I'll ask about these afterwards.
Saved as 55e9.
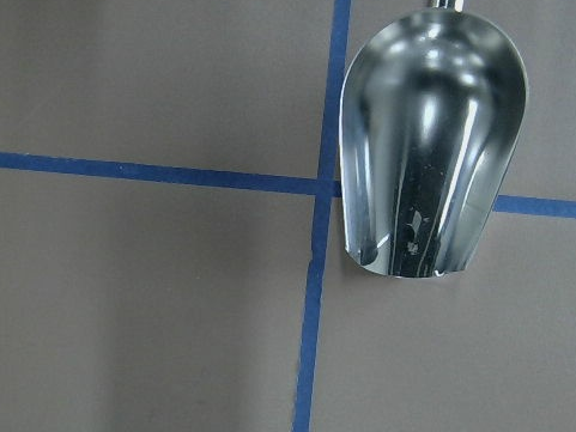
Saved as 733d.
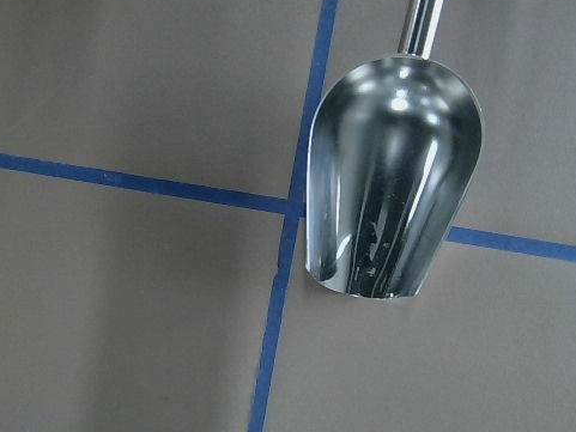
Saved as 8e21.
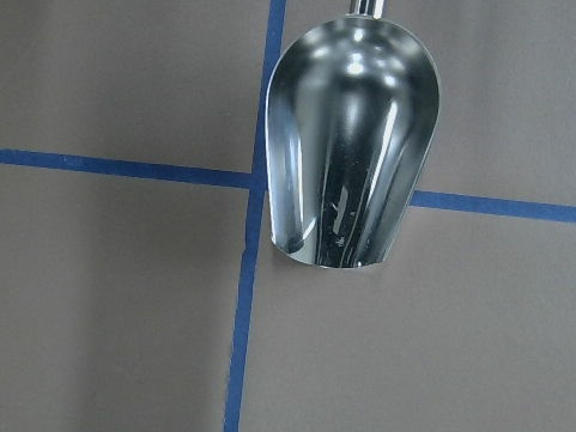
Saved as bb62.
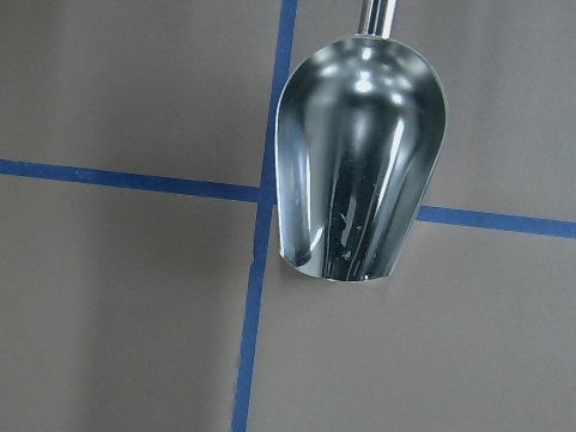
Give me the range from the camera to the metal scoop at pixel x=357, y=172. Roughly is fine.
Around 33 centimetres.

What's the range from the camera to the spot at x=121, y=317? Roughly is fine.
Around 36 centimetres.

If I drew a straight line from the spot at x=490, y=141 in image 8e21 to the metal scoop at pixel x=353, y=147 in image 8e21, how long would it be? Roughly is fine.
Around 9 centimetres.

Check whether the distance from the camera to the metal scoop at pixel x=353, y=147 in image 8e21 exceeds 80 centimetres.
No.

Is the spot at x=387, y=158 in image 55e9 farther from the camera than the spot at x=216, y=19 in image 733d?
No.

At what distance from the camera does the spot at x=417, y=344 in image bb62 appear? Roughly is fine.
Around 36 centimetres.

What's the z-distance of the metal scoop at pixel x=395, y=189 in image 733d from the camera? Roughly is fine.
Around 33 centimetres.

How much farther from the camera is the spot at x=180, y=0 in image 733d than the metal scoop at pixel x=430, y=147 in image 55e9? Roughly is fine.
6 centimetres.

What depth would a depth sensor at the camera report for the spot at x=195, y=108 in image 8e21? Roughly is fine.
Around 36 centimetres.

